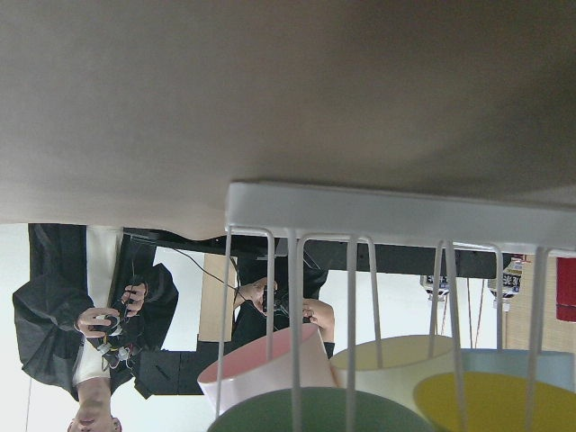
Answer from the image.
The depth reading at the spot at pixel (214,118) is 0.07 m.
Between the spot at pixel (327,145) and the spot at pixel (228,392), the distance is 0.17 m.
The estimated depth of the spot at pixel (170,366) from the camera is 1.18 m.
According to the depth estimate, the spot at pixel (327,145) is 0.09 m from the camera.
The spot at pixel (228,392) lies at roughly 0.21 m from the camera.
